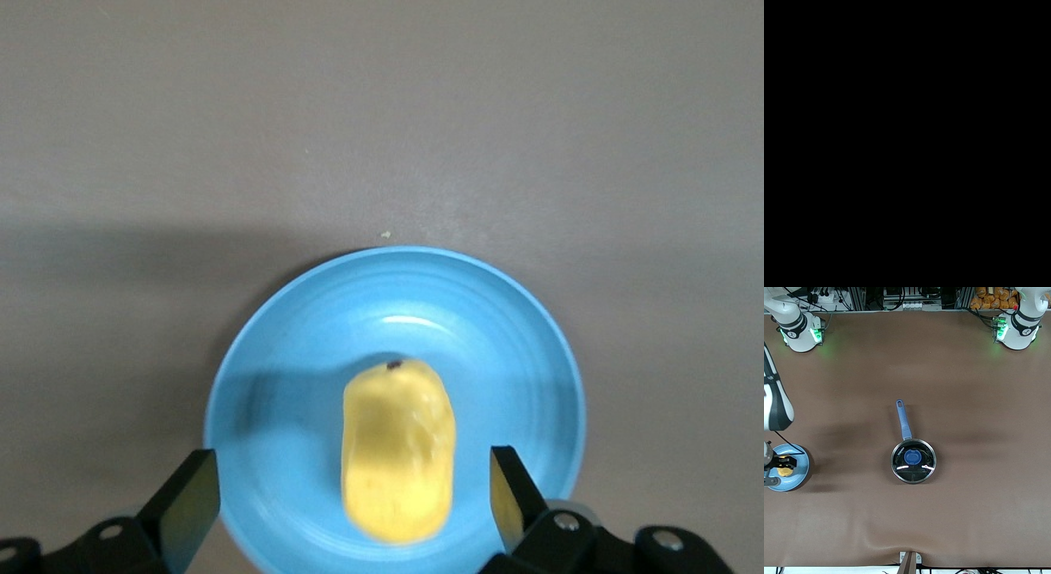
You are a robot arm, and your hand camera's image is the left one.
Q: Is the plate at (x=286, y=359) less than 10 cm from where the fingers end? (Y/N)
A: Y
